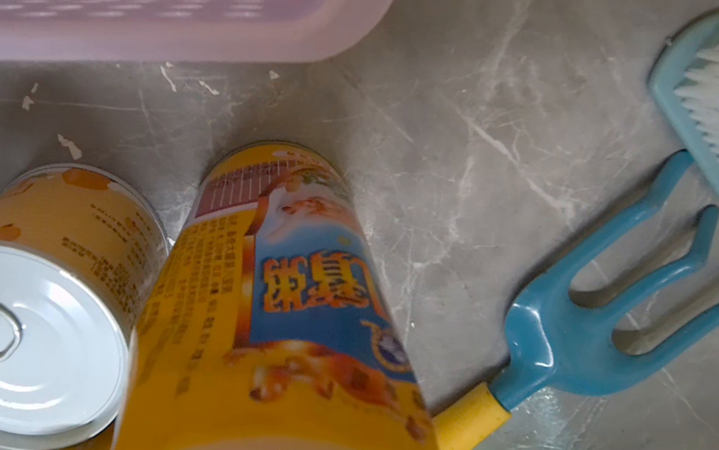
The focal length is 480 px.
Subtracting the depth of the tall can seen at [274, 301] from that of point [611, 280] gives 13.4 cm.
Comparing point [88, 355] with point [554, 194], the nearer to the camera is point [88, 355].
Going straight from the tall can seen at [274, 301] to the pull-tab can seen at [8, 336] covers 10.0 cm.
The straight-line distance between point [553, 409] and point [391, 221] is 13.3 cm.
Looking at point [391, 221] and the pull-tab can seen at [8, 336], the camera sits closer to the pull-tab can seen at [8, 336].
The straight-line distance between point [58, 151] and point [305, 96] is 9.9 cm.
From point [611, 280] to point [554, 194] it is 4.6 cm.
Point [553, 409] appears at a camera distance of 26.5 cm.
